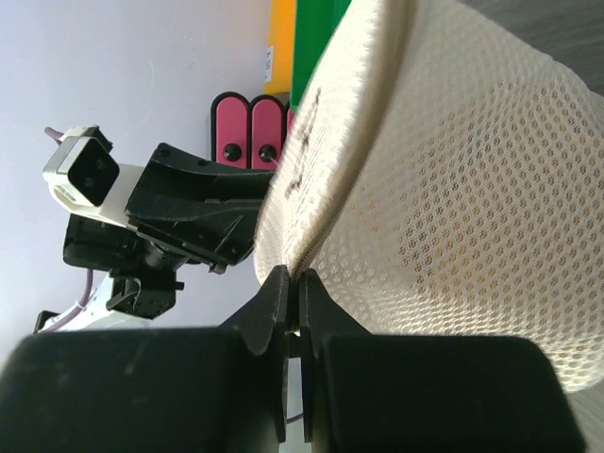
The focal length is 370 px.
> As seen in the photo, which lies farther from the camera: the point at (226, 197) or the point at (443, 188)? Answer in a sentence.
The point at (226, 197), it's more distant.
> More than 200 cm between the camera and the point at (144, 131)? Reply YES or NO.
NO.
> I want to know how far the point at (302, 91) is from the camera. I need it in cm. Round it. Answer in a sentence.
The point at (302, 91) sits about 58 cm away.
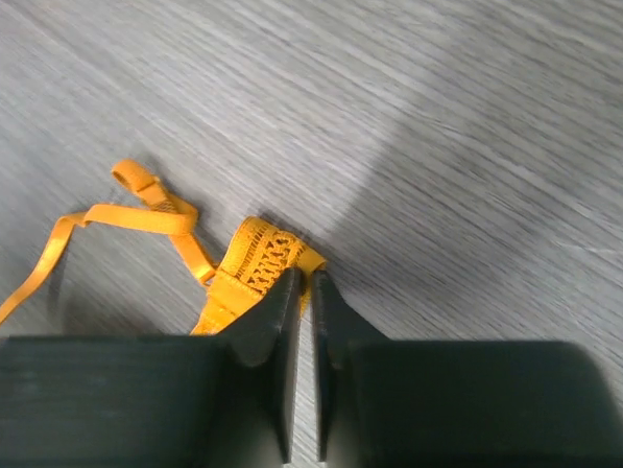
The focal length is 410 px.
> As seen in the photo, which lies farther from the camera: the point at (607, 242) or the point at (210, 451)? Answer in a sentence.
The point at (607, 242), it's more distant.
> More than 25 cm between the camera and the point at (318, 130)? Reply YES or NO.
NO.
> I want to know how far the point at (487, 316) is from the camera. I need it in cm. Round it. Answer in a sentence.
The point at (487, 316) sits about 13 cm away.
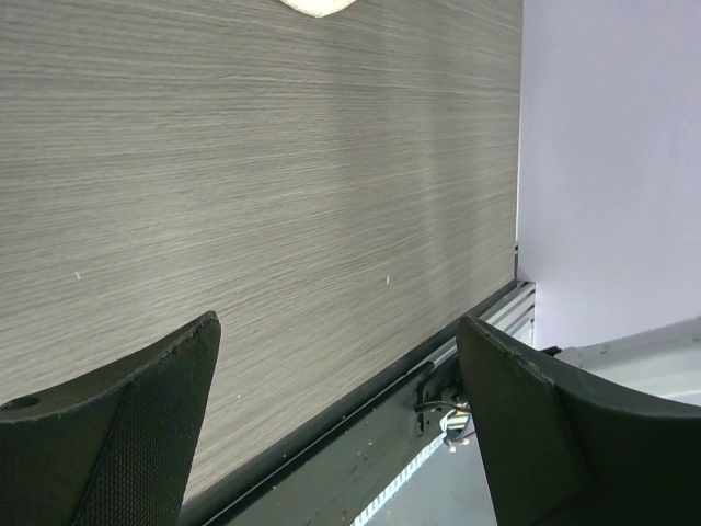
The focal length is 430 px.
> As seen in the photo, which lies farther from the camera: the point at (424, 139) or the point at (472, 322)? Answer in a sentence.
The point at (424, 139), it's more distant.
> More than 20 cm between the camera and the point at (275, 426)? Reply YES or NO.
YES.
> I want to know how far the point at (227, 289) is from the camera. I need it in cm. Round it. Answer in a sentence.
The point at (227, 289) sits about 30 cm away.
